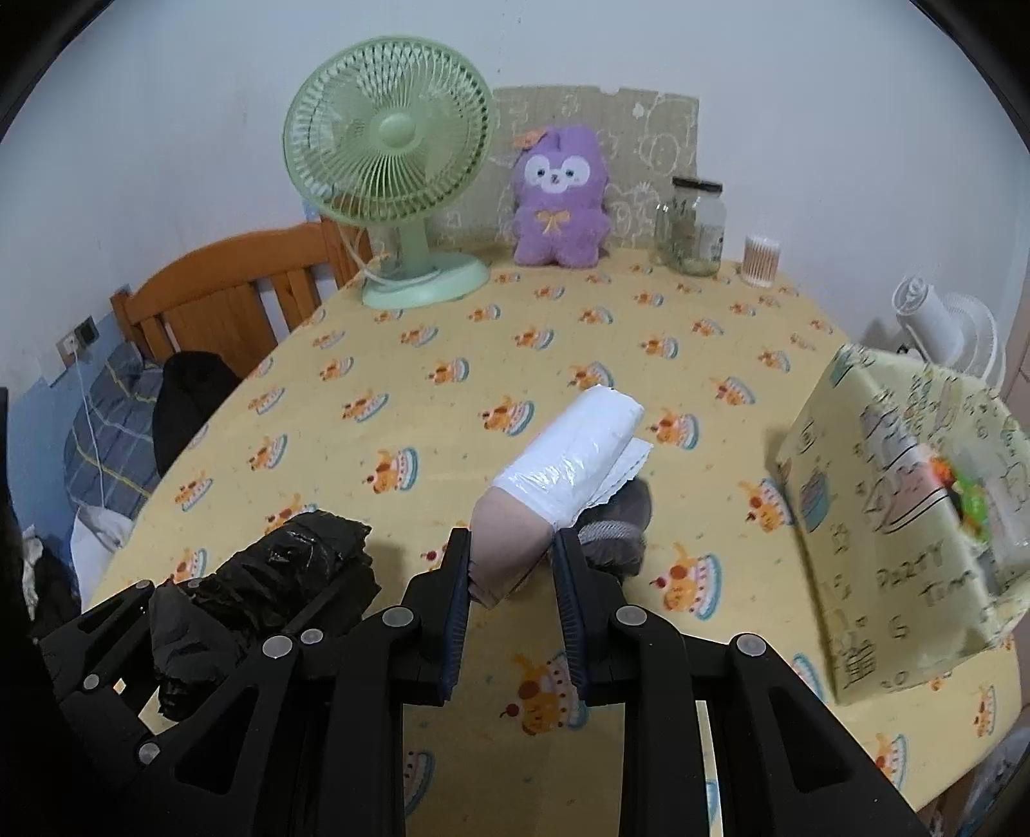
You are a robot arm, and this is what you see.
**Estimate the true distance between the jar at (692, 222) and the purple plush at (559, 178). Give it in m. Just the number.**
0.188

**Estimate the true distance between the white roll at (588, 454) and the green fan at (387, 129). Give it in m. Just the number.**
0.350

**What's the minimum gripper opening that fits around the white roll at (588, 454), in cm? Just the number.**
3.4

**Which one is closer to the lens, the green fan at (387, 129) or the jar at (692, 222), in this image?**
green fan

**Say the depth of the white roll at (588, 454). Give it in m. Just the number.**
0.133

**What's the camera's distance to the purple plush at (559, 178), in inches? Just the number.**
17.7

